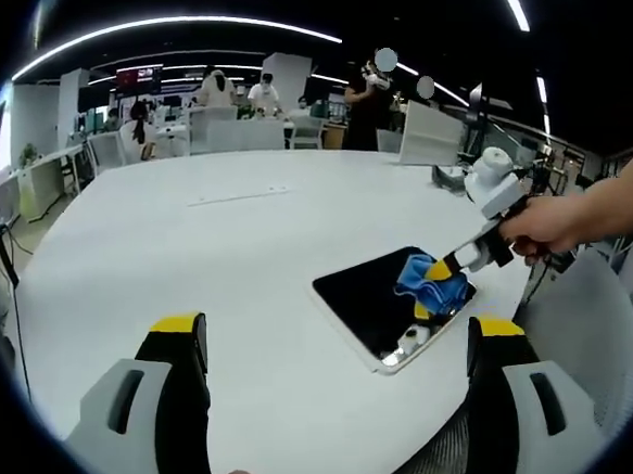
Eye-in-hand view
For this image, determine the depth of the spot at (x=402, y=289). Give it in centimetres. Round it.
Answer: Its depth is about 31 cm.
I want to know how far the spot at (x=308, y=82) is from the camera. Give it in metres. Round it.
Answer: That's 4.58 m.
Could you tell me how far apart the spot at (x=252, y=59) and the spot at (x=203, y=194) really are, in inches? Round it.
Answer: Straight line: 224 in.
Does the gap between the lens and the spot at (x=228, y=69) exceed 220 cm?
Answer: yes
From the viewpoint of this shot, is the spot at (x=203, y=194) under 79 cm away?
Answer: yes
